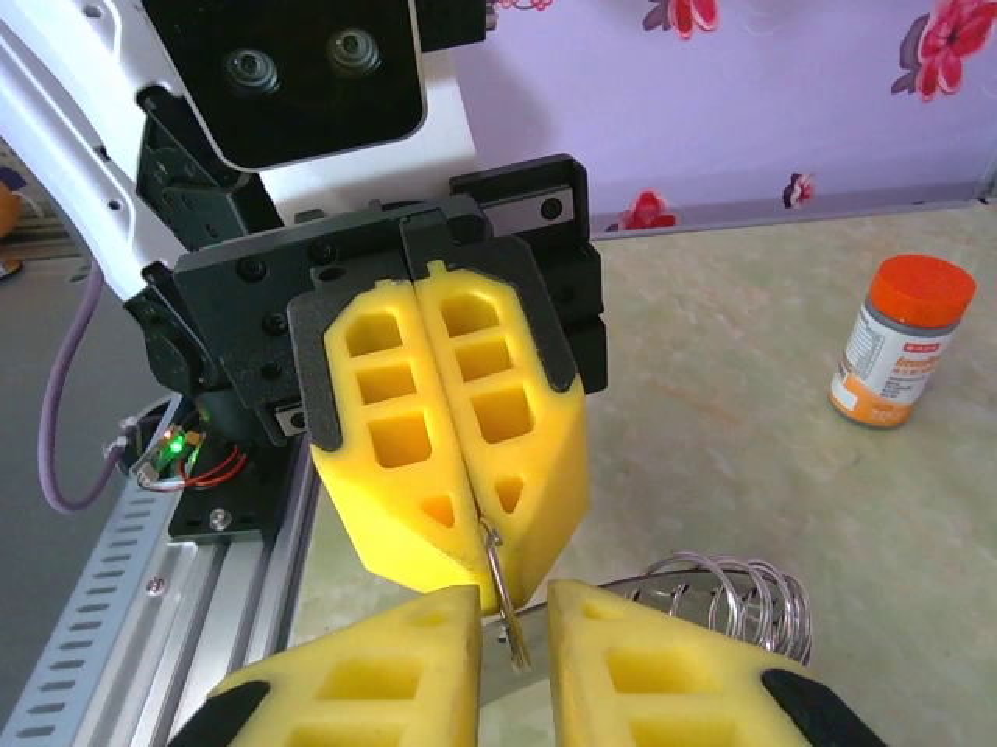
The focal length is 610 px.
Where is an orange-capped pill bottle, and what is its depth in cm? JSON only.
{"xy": [919, 296], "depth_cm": 34.7}
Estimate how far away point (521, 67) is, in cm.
59.6
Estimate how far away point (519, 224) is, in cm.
16.0
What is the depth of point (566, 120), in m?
0.63
